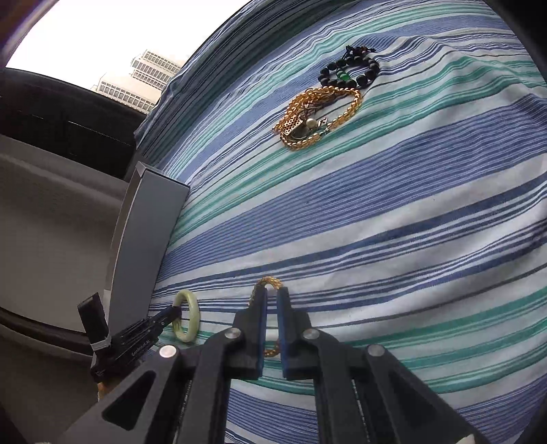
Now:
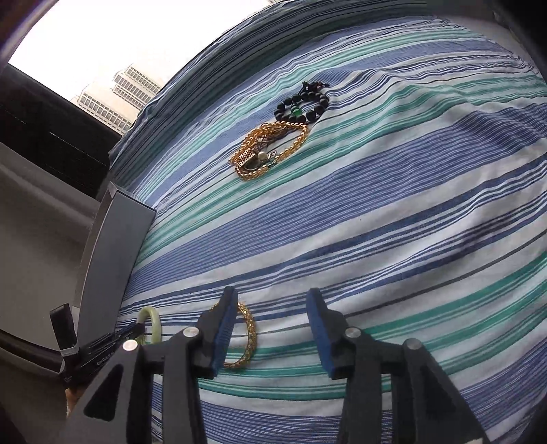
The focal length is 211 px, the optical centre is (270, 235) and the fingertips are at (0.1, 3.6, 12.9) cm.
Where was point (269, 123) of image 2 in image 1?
[315, 88]
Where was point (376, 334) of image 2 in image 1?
[451, 329]
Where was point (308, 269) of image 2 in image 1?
[378, 254]
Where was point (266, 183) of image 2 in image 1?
[319, 153]
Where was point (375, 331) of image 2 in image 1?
[451, 326]
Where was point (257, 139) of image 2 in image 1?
[303, 106]
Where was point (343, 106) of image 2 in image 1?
[396, 72]
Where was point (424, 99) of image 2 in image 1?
[481, 72]
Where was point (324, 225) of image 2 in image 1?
[394, 203]
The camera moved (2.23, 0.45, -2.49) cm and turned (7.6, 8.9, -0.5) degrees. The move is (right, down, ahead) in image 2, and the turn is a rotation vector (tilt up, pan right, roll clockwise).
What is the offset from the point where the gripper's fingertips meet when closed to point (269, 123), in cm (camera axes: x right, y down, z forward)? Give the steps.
In image 1: (315, 88)
Lens distortion: too large to triangulate
Estimated depth ≈ 24.9 cm
Right of the camera ≈ 0.0 cm
Down from the camera ≈ -14.8 cm
Offset = (right, down, depth) - fingertips = (0.0, -14.8, 24.9) - (0.1, 3.6, 12.9) = (-0.1, -18.4, 12.0) cm
Between the fingers? no
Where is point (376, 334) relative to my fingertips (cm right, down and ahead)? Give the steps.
In image 1: (451, 329)
Lens distortion: too large to triangulate
Estimated depth ≈ 11.5 cm
Right of the camera ≈ 7.0 cm
Down from the camera ≈ 6.5 cm
Offset = (right, down, depth) - fingertips = (7.0, 6.5, 11.5) - (0.1, 3.6, 12.9) = (6.9, 2.9, -1.4) cm
Between the fingers? no
